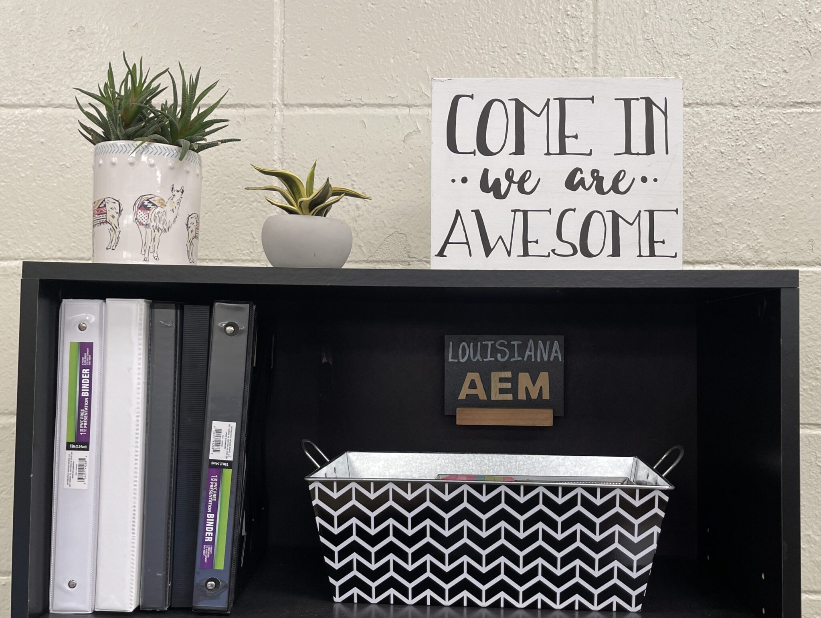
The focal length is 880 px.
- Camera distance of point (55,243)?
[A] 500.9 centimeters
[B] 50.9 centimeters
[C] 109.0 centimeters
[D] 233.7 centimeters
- C
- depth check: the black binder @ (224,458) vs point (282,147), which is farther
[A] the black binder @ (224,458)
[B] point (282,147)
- B
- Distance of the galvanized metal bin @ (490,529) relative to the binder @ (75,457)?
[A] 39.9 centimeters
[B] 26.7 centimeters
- A
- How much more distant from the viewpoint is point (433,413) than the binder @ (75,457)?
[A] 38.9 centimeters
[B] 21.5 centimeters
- B
